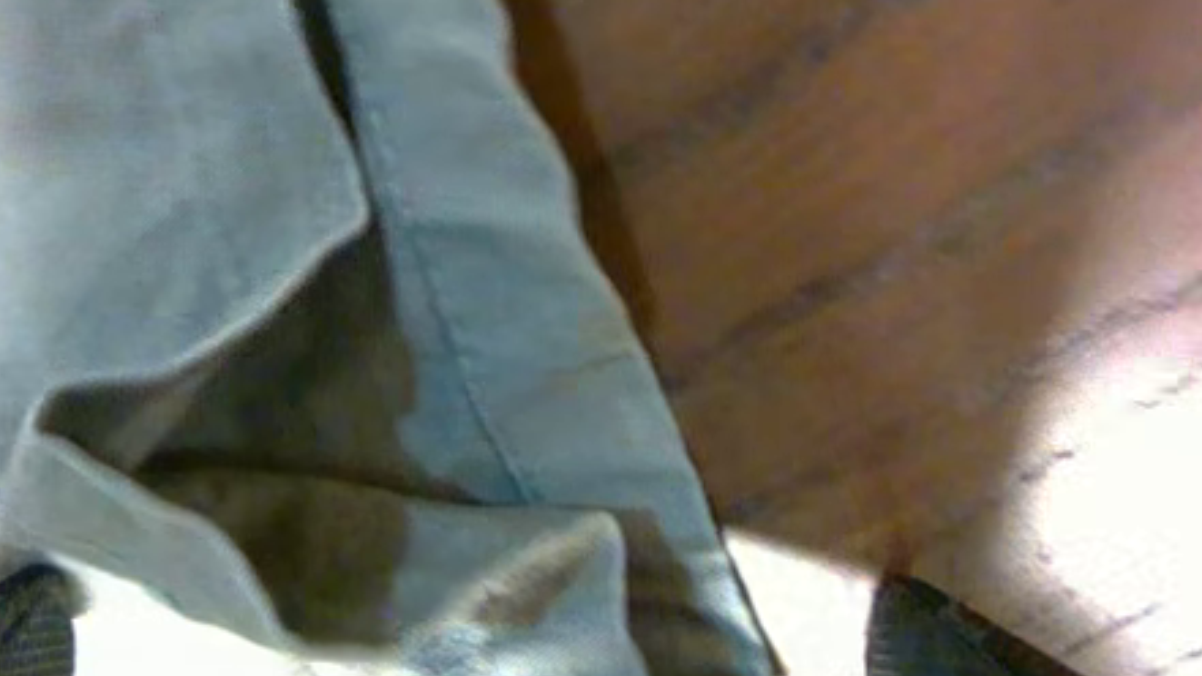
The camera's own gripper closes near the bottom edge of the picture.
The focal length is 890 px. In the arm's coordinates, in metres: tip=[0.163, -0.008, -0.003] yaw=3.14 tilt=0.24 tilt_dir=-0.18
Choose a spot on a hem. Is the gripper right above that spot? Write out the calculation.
Hem: pixel (508, 352)
Where the gripper would land: (469, 645)
Offset right in the picture: about 0.003 m
Offset up in the picture: about 0.033 m
Picture right, in the arm's axes = (cos(yaw), sin(yaw)) = (cos(3.14), sin(3.14)) = (-1.000, 0.002)
Picture up, in the arm's axes = (-sin(yaw), cos(yaw)) = (-0.002, -1.000)
Move = offset right * picture right + offset up * picture up = 0.003 * (-1.000, 0.002) + 0.033 * (-0.002, -1.000) = (-0.003, -0.033) m
Target = tip + move = (0.163, -0.008) + (-0.003, -0.033) = (0.160, -0.041) m
Length of the move = sqrt((-0.003)^2 + (-0.033)^2) = 0.033 m
Lined up (within 0.02 m)? 0.033 >= 0.02, so no
